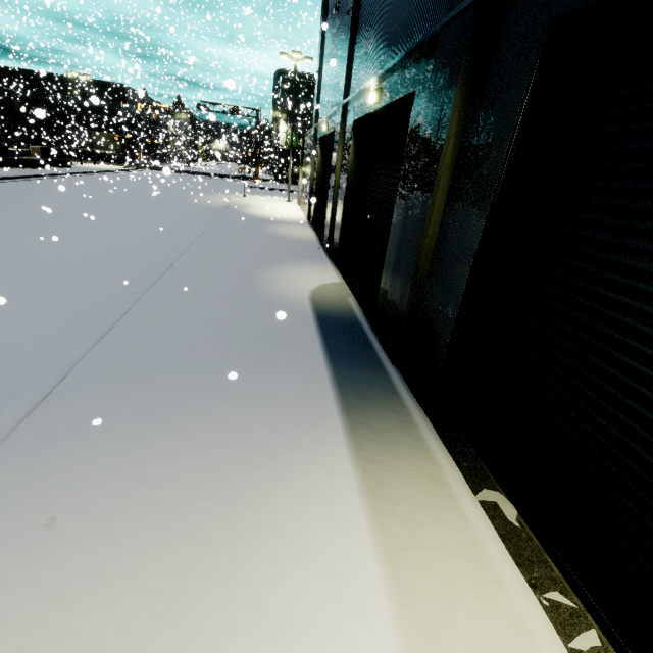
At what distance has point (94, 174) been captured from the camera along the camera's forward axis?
33.8m

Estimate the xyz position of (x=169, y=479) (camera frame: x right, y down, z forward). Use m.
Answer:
(-1.59, 1.55, 3.31)

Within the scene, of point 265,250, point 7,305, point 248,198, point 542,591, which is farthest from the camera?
point 248,198

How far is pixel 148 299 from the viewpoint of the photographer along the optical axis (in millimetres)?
7184

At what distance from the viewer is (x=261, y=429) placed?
13.3 feet

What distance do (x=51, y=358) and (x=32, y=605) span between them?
398 centimetres

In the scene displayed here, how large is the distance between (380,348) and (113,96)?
64.8 m

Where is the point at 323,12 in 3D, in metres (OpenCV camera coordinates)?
(-0.12, -15.07, 15.68)

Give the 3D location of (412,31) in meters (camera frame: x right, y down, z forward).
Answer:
(1.55, -5.31, 5.87)

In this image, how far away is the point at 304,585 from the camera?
2605 millimetres

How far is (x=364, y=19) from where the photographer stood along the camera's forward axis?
9.07 meters

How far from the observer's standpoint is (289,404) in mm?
4520

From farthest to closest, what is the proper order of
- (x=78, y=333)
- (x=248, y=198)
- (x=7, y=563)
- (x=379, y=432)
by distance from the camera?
1. (x=248, y=198)
2. (x=78, y=333)
3. (x=379, y=432)
4. (x=7, y=563)

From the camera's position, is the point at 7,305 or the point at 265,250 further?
the point at 265,250

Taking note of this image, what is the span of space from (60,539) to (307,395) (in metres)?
2.91

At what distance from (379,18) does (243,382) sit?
9.05m

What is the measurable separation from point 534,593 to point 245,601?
8.12 feet

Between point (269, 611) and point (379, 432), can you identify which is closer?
point (269, 611)

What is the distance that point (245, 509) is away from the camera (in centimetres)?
311

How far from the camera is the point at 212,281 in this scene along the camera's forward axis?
28.3ft

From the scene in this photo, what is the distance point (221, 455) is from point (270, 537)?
1.09 meters

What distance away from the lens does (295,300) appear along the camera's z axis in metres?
8.02

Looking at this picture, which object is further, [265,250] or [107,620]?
[265,250]
